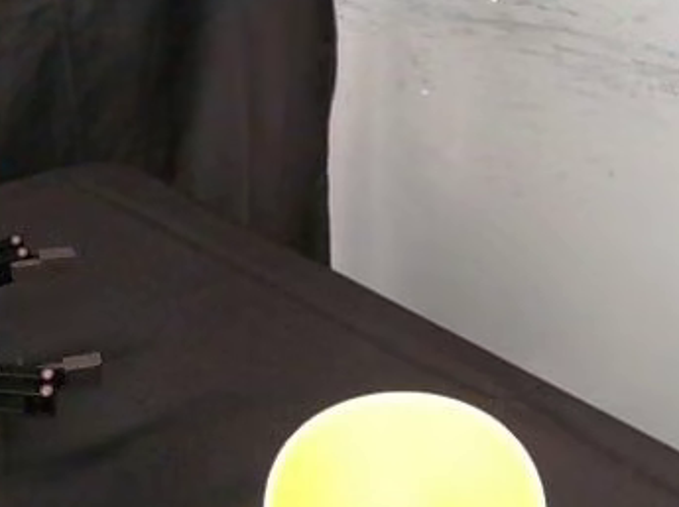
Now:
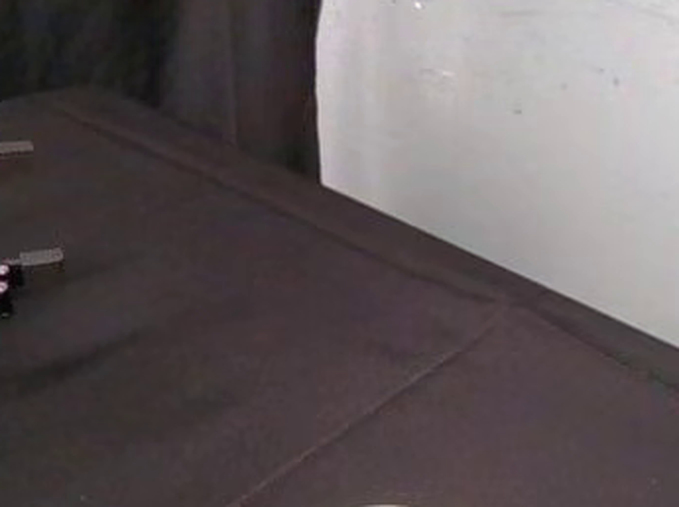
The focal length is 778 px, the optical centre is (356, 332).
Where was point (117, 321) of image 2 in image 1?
[142, 406]
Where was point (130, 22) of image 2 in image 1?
[153, 103]
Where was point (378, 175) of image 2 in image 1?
[384, 246]
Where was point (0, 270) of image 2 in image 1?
[46, 374]
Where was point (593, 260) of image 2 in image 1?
[589, 337]
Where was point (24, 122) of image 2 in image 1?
[51, 199]
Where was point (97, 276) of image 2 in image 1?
[123, 360]
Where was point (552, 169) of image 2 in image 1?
[550, 251]
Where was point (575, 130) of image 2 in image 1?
[573, 216]
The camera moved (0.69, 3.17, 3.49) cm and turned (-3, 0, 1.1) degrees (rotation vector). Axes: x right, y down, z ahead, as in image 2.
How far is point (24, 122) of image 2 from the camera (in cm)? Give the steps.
Same point in image 1: (51, 199)
Lens distortion: small
Corrected for the turn = (51, 199) rotated by (3, 0, -1.1) degrees = (45, 163)
Shift in y = 163 − 122 = 41 px
Pixels from centre = 163 − 332 = -169 px
Depth = (focal length × move down − pixels from centre × move ahead) ÷ shift = (778 × 3.17 − (-169) × 3.49) ÷ 41 = (2466.26 − (-589.81)) ÷ 41 = 3056.07 ÷ 41 = 74.5 cm
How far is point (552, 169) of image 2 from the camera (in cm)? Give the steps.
Same point in image 1: (550, 251)
Lens distortion: small
Corrected for the turn = (550, 251) rotated by (3, 0, -1.1) degrees = (549, 206)
Shift in y = 206 − 169 = 37 px
Pixels from centre = 206 − 332 = -126 px
Depth = (focal length × move down − pixels from centre × move ahead) ÷ shift = (778 × 3.17 − (-126) × 3.49) ÷ 37 = (2466.26 − (-439.74)) ÷ 37 = 2906 ÷ 37 = 78.5 cm
